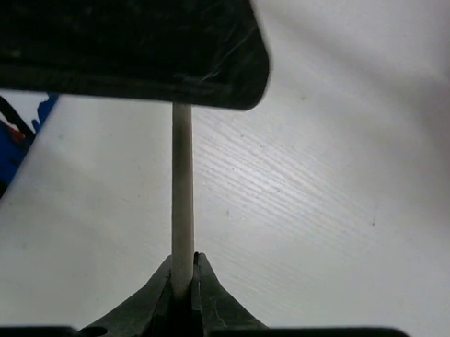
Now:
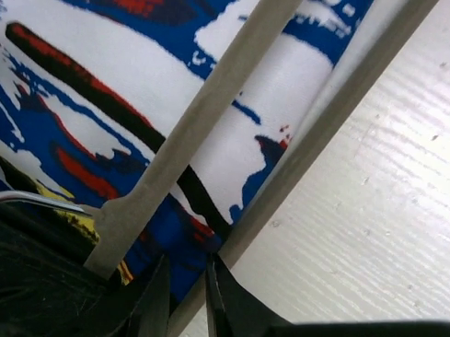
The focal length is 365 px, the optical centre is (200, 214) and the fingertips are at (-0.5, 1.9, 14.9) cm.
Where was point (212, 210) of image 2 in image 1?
[21, 122]
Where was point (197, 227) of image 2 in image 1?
[13, 133]
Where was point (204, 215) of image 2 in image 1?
[16, 125]
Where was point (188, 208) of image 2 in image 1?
[5, 120]
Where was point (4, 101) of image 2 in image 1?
out of view
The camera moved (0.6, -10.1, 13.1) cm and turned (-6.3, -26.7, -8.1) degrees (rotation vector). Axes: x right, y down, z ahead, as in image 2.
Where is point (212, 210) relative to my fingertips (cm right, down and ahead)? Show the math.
Same point in image 1: (21, 122)
Lens distortion: small
With the camera's turn undone = (21, 122) rotated by (6.3, 26.7, 8.1) degrees = (217, 77)
Parallax in y = 77 - 210 = -133 px
Pixels from centre = 77 - 214 = -137 px
Depth = (focal length * move down - pixels from centre * move ahead) / parallax = (365 * (-10.1) - (-137) * 13.1) / (-133) = (-3686.5 - (-1794.7)) / (-133) = -1891.8 / (-133) = 14.2 cm
Right of the camera = (x - centre x) * depth / focal length = (212 - 200) * 14.2 / 365 = 0.5 cm
Down from the camera = (y - centre y) * depth / focal length = (210 - 214) * 14.2 / 365 = -0.2 cm
From the fingertips = (right, down, depth) - fingertips = (0.5, -0.2, 14.2) - (-0.5, 1.9, 14.9) = (1.0, -2.1, -0.7) cm
Between the fingers? maybe
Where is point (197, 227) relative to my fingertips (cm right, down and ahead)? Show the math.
Same point in image 1: (13, 133)
Lens distortion: small
With the camera's turn undone = (13, 133) rotated by (6.3, 26.7, 8.1) degrees = (209, 88)
Parallax in y = 88 - 227 = -139 px
Pixels from centre = 88 - 214 = -126 px
Depth = (focal length * move down - pixels from centre * move ahead) / parallax = (365 * (-10.1) - (-126) * 13.1) / (-139) = (-3686.5 - (-1650.6)) / (-139) = -2035.9 / (-139) = 14.6 cm
Right of the camera = (x - centre x) * depth / focal length = (197 - 200) * 14.6 / 365 = -0.1 cm
Down from the camera = (y - centre y) * depth / focal length = (227 - 214) * 14.6 / 365 = 0.5 cm
From the fingertips = (right, down, depth) - fingertips = (-0.1, 0.5, 14.6) - (-0.5, 1.9, 14.9) = (0.4, -1.4, -0.3) cm
Between the fingers? maybe
